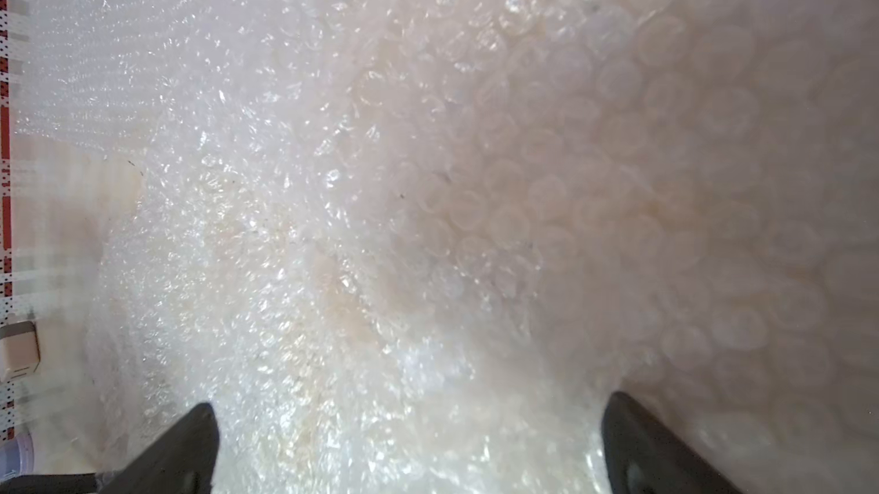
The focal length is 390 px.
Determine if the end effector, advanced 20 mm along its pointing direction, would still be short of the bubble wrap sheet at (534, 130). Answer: Yes.
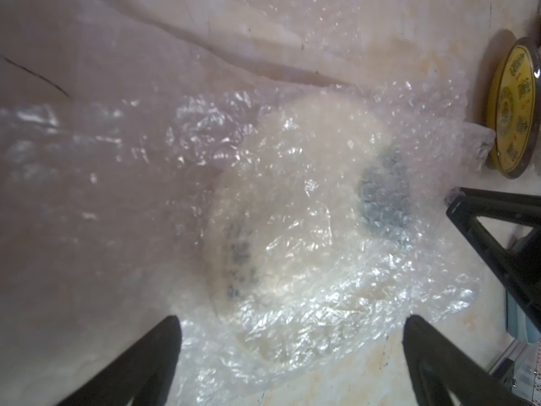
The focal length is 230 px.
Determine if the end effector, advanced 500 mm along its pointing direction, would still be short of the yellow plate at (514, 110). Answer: No.
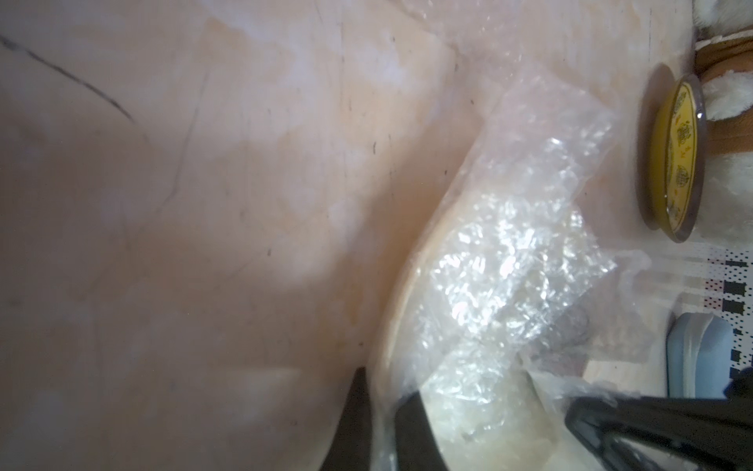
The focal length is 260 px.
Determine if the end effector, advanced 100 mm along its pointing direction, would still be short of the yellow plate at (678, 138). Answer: Yes.
